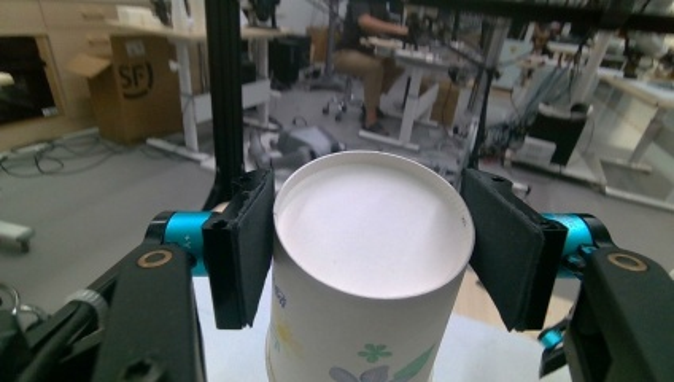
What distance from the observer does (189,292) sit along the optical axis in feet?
0.200

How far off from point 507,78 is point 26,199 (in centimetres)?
438.9

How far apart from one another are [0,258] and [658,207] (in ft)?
10.935

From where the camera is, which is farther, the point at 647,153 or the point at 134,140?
the point at 647,153

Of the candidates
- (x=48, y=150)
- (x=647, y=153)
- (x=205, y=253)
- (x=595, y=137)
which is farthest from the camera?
(x=595, y=137)

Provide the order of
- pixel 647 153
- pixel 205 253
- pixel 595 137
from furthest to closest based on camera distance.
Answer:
pixel 595 137
pixel 647 153
pixel 205 253

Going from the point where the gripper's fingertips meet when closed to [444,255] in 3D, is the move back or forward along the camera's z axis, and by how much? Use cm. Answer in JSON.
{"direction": "back", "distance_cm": 2.5}

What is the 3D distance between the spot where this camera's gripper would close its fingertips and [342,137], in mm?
2542

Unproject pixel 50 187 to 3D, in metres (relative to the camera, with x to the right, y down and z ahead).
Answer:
(-1.411, -0.019, 1.681)

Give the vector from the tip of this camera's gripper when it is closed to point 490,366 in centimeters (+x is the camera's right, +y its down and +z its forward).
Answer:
(15.6, 18.2, 25.7)

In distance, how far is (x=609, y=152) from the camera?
287.9cm

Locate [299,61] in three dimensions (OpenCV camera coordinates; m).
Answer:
(-0.414, -1.429, 3.801)

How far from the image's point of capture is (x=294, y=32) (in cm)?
378.8

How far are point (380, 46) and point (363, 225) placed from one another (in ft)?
9.012

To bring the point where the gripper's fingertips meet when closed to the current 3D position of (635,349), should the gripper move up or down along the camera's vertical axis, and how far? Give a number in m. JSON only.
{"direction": "down", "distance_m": 0.016}

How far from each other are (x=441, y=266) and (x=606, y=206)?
2574mm

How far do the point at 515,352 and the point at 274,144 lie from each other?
1957 mm

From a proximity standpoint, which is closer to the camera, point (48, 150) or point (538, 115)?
point (48, 150)

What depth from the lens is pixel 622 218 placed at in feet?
6.417

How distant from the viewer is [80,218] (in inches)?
58.57

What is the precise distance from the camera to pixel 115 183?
1.764m

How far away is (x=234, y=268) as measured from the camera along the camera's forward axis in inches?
2.97

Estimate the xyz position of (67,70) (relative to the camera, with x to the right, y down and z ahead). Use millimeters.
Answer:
(-1655, -737, 2100)

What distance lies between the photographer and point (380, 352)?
86 millimetres

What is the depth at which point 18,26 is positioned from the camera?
1.847 m
